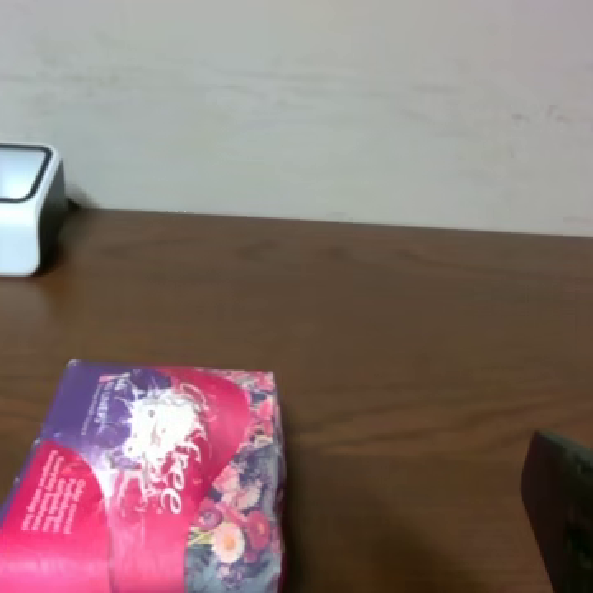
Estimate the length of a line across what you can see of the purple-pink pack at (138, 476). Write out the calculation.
Physical size ~ 11.5 cm
Opposite edges: (17, 476), (284, 476)
Apparent size = 284 - 17 = 267 px
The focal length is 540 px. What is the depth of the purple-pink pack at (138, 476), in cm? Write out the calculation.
Depth = focal length * physical size / apparent size = 540 * 11.5 / 267 = 23.3 cm
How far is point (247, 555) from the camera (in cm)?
20.3
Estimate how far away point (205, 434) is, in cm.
24.8
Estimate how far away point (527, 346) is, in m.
0.422
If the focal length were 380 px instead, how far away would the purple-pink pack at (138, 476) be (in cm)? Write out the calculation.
Depth = focal length * physical size / apparent size = 380 * 11.5 / 267 = 16.4 cm
